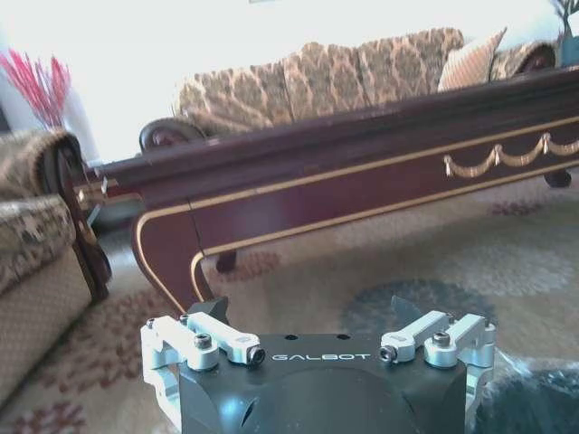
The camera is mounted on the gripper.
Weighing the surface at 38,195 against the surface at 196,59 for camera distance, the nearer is the surface at 38,195.
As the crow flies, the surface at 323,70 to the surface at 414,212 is 126 centimetres.
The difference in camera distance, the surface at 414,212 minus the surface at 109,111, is -86 centimetres.
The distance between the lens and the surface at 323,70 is 237 centimetres.
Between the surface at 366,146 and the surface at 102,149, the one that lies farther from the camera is the surface at 102,149.
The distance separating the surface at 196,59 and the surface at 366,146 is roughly 227 centimetres.
